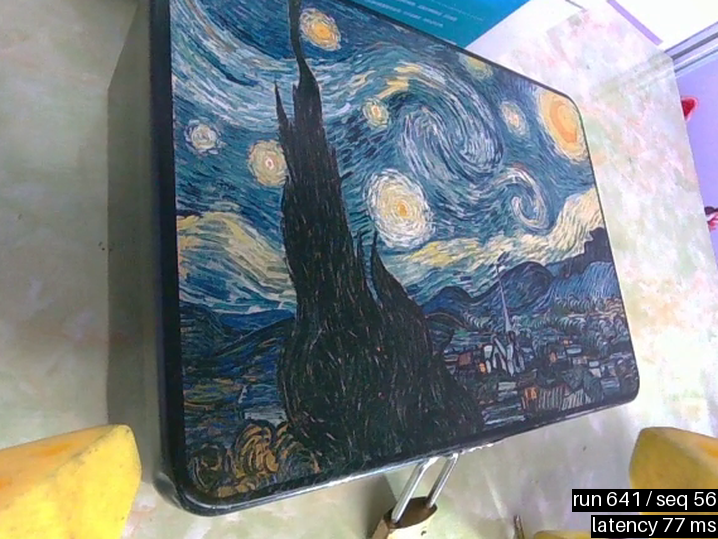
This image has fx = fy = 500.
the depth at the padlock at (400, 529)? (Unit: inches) 8.9
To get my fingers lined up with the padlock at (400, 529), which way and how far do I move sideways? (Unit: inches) right: 0.3
